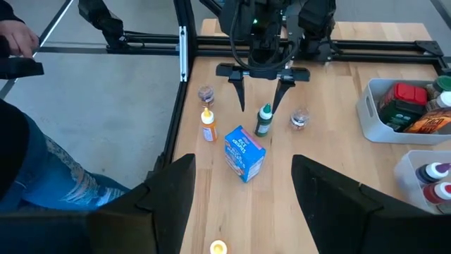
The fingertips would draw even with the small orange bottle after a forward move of 0.373 metres.
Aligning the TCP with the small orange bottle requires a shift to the left.
